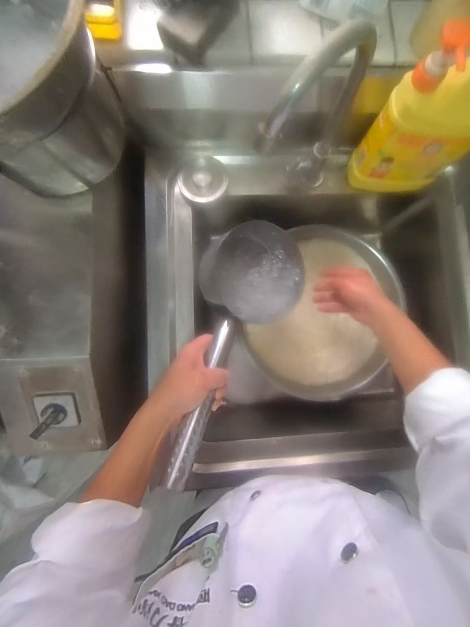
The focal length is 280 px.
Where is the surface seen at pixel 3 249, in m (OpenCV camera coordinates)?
(-0.271, -0.080, 0.356)

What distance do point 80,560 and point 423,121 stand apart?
1.970ft

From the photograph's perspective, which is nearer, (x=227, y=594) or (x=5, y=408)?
(x=227, y=594)

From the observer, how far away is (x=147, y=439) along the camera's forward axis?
337 mm

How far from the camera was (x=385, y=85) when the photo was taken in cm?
36.4

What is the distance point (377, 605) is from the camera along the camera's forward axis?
17.3 cm

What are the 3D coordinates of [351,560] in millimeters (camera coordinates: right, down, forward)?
(84, 173, 209)

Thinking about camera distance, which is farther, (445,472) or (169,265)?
(169,265)

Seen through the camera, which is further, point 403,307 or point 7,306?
point 403,307

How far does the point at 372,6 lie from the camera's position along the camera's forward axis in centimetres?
30.5

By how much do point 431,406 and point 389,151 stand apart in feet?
1.109

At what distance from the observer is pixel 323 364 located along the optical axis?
589mm

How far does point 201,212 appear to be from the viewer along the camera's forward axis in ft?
1.542

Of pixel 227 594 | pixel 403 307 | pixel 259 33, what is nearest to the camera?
pixel 227 594

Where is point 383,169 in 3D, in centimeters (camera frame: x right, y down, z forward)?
(23.1, -22.4, 40.2)

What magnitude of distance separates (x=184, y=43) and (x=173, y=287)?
0.315 m

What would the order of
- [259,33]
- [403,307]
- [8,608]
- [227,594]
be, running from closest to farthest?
[227,594], [8,608], [259,33], [403,307]

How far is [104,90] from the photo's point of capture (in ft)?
0.998

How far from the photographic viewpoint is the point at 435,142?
1.139 ft

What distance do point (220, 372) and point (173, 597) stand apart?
0.642 feet

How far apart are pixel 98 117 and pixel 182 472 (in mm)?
408

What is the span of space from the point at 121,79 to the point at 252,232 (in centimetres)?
26.0

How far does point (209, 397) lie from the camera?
36.8 cm
